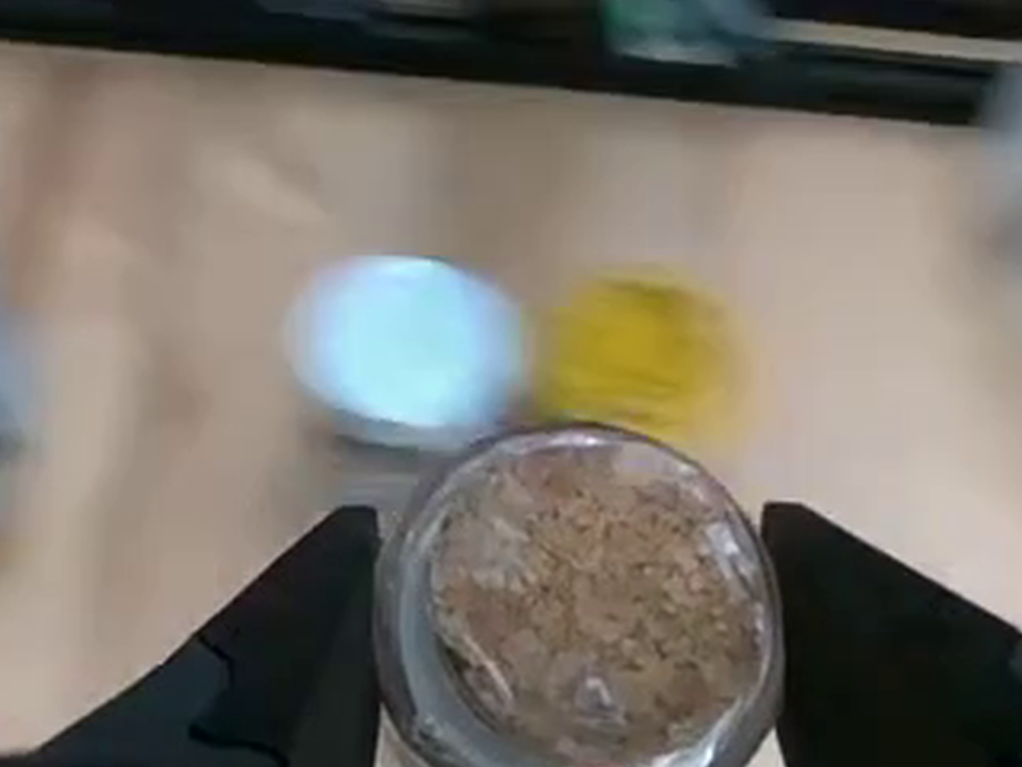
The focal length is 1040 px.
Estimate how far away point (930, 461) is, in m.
0.353
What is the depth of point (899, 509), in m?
0.343
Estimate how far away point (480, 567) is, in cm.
8.9
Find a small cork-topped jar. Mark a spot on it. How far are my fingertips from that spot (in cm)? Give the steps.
Where the fingertips would meet: pixel (579, 552), depth ≈ 10.9 cm
Small cork-topped jar: pixel (579, 608), depth ≈ 8.7 cm
Ahead = object depth − fingertip depth = 8.7 − 10.9 = -2.2 cm
Right of the fingertips ≈ -0.2 cm
Down from the fingertips ≈ 0.1 cm
Distance = √(ahead² + right² + down²) = √((-2.2)² + (-0.2)² + 0.1²) = 2.2 cm
